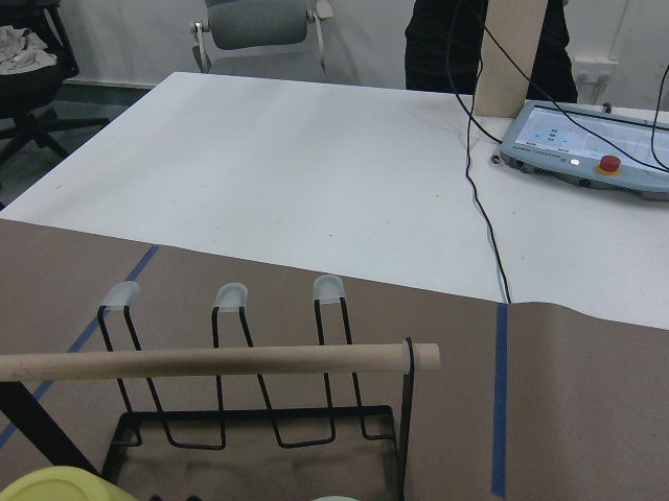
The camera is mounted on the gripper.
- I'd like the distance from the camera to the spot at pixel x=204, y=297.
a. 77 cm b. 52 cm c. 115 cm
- b
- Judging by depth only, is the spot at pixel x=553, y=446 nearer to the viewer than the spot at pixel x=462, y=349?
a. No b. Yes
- b
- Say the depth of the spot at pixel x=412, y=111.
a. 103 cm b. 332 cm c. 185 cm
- a
